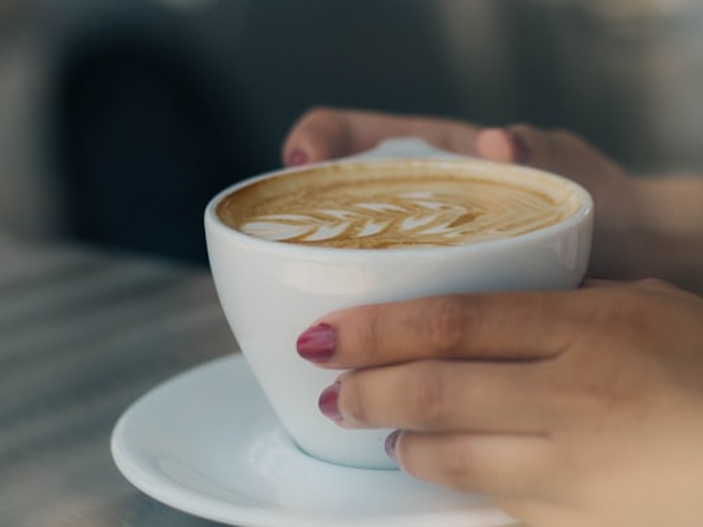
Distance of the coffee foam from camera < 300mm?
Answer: nope
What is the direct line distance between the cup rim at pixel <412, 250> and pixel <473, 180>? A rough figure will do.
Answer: 97mm
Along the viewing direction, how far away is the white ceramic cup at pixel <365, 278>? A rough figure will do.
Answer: 458mm
